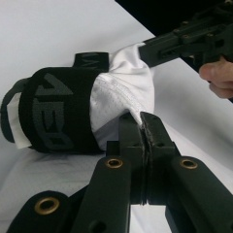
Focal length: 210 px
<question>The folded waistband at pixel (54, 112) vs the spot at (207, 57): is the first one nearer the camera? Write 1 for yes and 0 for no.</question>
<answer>1</answer>
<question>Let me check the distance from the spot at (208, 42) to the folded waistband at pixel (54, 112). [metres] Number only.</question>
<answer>0.161</answer>
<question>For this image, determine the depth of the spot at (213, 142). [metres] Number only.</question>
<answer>0.313</answer>
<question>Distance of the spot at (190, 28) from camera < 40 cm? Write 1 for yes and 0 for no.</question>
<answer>1</answer>
